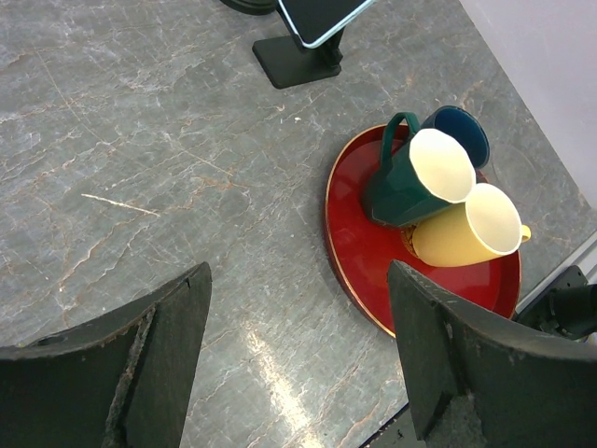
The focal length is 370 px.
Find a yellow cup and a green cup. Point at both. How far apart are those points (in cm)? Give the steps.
Yellow cup: pixel (481, 229), depth ≈ 37.9 cm
Green cup: pixel (427, 176), depth ≈ 35.1 cm
Gap in the image plane ≈ 8.3 cm
Depth gap = 37.9 − 35.1 = 2.8 cm
Distance = √(gap in the image plane² + depth gap²) = √(8.3² + 2.8²) = 8.8 cm
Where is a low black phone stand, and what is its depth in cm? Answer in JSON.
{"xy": [291, 64], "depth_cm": 47.8}
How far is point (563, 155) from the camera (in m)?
0.696
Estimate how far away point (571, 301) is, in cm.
49.1
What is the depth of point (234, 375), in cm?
33.2
